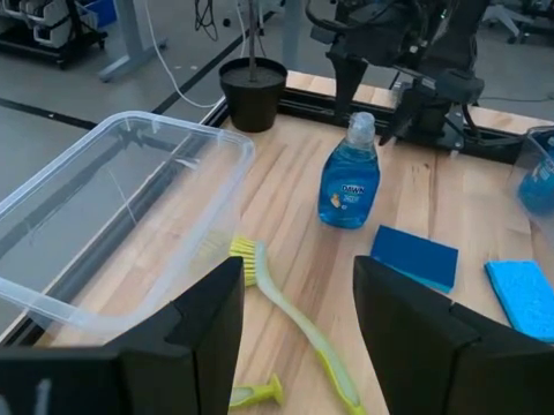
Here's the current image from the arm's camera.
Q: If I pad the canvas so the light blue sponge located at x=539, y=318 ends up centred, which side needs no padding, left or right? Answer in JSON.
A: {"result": "left"}
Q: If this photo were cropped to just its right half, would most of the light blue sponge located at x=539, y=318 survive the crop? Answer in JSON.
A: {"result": "yes"}
